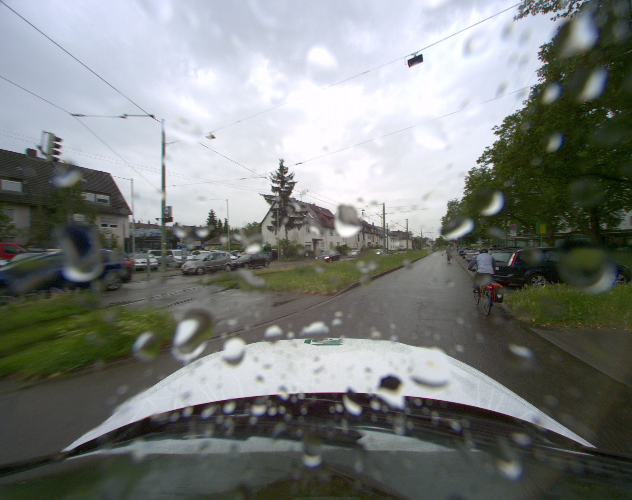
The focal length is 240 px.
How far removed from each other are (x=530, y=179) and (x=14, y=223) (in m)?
49.3

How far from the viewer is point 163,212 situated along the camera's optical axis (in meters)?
18.3

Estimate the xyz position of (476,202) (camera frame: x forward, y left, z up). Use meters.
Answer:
(27.46, -18.15, 5.31)

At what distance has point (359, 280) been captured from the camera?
9.75m

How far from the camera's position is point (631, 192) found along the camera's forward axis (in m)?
15.9

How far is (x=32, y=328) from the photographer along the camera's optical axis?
14.9 ft

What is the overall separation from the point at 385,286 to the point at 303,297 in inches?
128

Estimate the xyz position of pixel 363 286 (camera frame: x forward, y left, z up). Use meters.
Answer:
(9.26, -1.68, -1.45)

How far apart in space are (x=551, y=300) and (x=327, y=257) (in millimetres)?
21619

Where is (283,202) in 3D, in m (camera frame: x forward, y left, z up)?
(36.11, 5.67, 6.93)

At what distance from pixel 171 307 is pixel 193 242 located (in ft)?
134

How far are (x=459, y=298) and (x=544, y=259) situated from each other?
3.86 m

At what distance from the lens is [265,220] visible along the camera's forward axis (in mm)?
47071

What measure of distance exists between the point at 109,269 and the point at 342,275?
946 centimetres

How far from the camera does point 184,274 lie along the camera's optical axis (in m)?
17.2

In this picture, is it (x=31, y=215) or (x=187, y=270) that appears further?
(x=31, y=215)

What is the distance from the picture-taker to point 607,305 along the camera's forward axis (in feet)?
16.5

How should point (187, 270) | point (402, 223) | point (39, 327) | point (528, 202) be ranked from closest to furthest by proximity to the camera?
point (39, 327)
point (187, 270)
point (528, 202)
point (402, 223)

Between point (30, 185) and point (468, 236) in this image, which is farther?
point (468, 236)

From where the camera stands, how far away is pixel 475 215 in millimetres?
35168

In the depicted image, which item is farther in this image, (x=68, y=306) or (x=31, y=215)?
(x=31, y=215)

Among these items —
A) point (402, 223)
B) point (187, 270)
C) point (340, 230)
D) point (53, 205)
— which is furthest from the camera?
point (340, 230)

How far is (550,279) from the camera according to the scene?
27.4 feet
